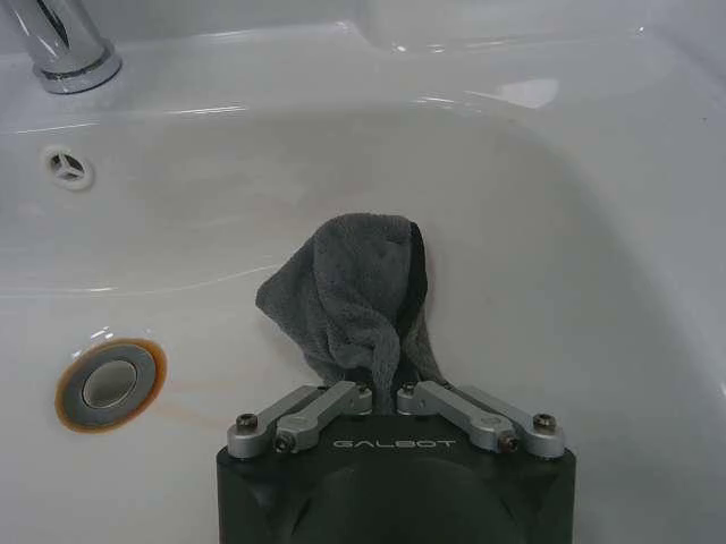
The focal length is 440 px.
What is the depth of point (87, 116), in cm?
23.5
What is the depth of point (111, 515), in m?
0.22
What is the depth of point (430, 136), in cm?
23.1
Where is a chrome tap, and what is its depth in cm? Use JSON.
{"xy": [62, 47], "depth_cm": 24.7}
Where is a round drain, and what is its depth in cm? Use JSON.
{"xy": [109, 384], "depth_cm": 26.5}
